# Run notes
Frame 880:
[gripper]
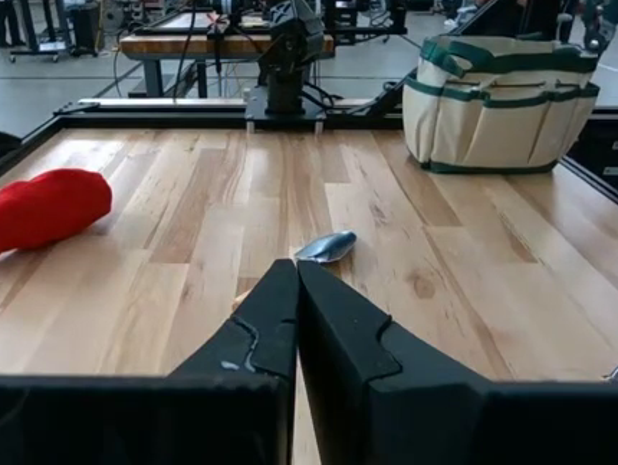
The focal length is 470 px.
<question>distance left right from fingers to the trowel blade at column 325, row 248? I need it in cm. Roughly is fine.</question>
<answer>5 right</answer>
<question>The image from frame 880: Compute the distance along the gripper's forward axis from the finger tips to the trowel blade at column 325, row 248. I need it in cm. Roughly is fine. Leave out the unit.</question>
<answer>28</answer>
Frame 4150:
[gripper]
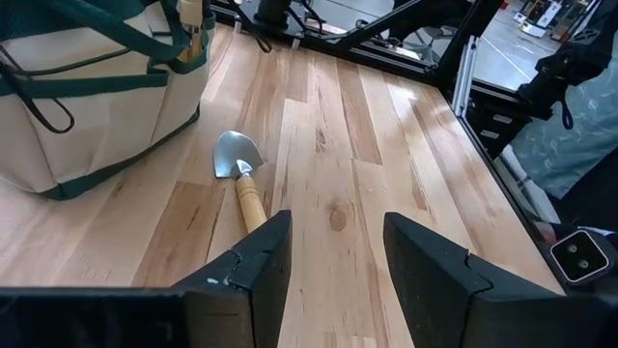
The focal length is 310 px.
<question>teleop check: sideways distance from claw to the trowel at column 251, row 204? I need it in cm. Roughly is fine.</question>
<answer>6 left</answer>
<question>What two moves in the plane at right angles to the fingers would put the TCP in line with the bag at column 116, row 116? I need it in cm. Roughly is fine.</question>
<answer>14 left, 2 up</answer>
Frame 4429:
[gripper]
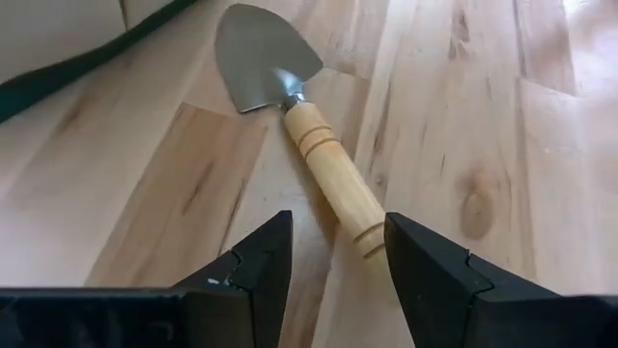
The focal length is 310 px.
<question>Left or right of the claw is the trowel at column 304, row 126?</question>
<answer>left</answer>
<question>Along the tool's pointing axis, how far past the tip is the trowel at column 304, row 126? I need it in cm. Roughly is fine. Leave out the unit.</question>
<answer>5</answer>
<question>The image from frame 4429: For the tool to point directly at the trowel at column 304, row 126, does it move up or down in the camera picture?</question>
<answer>up</answer>
